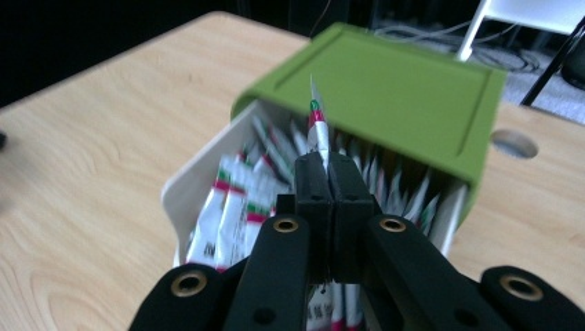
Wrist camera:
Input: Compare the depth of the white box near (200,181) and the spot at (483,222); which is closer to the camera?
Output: white box near (200,181)
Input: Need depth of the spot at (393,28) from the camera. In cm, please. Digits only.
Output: 194.0
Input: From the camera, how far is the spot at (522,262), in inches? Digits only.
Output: 9.9
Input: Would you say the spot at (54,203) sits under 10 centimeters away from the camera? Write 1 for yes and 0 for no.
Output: 0
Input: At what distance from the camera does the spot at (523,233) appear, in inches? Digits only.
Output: 10.6
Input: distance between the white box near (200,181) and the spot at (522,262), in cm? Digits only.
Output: 26.8
